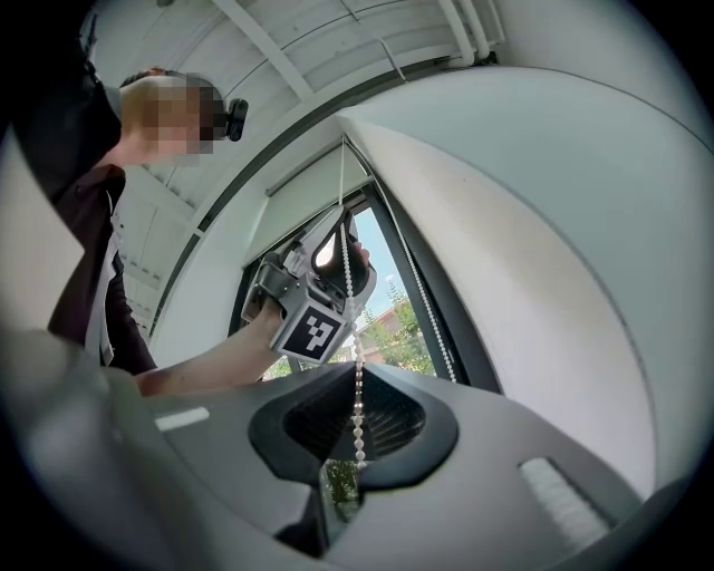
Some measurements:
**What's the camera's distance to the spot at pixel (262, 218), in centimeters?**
94 centimeters

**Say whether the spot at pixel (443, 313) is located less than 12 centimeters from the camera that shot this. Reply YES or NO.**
NO

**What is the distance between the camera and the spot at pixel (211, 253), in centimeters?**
59 centimeters

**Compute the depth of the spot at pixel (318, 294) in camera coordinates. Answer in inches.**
6 inches

